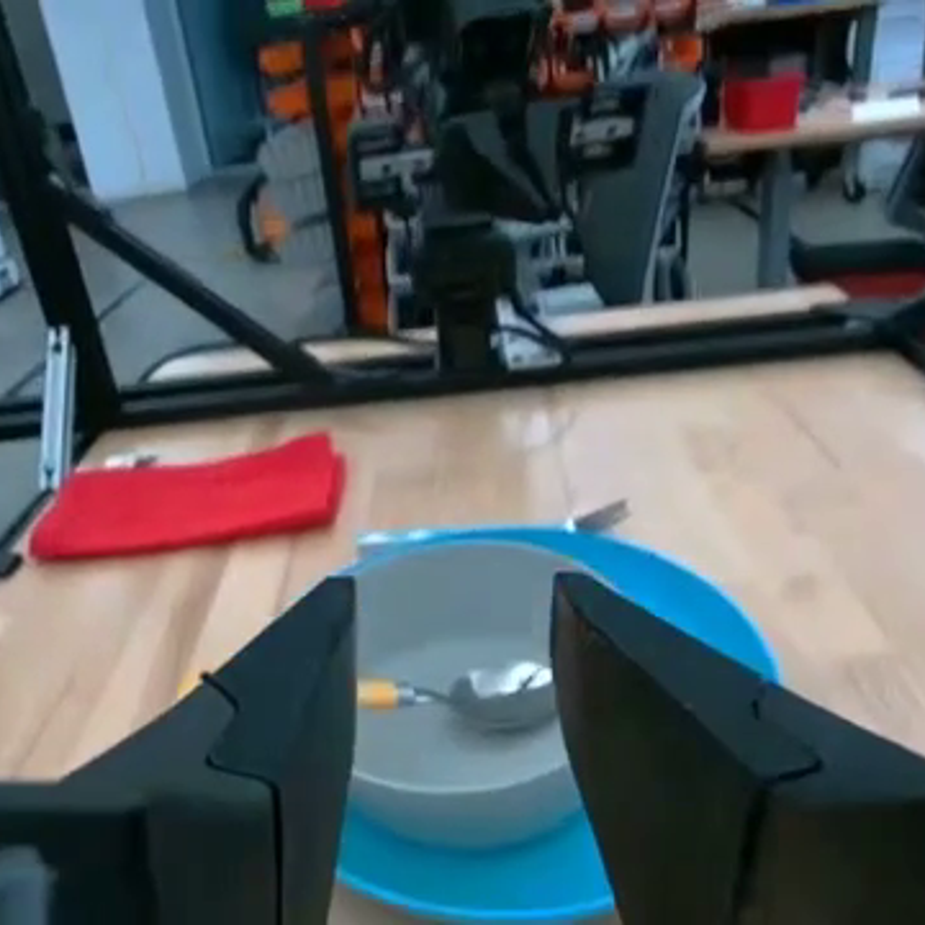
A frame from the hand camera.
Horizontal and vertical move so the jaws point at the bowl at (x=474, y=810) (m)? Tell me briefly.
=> Just 0.028 metres right and 0.180 metres down.
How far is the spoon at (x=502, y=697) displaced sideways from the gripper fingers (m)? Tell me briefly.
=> 0.053 metres right to line up with the spoon at (x=502, y=697).
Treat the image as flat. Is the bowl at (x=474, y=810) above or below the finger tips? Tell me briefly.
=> The bowl at (x=474, y=810) appears below the finger tips in the image.
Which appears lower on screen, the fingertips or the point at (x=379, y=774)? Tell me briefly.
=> In the photo, the point at (x=379, y=774) appears lower than the fingertips.
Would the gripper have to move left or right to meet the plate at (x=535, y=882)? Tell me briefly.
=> I'd say right.
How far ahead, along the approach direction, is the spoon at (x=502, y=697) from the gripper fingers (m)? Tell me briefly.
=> Roughly 0.246 metres.
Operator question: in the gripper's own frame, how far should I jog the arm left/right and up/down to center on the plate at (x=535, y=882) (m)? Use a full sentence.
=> It's 0.051 metres right and 0.203 metres down in the gripper's frame.
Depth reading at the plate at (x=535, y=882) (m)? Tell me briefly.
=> Around 0.315 metres.
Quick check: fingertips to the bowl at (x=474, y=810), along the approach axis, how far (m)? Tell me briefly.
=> 0.157 metres from the fingertips.
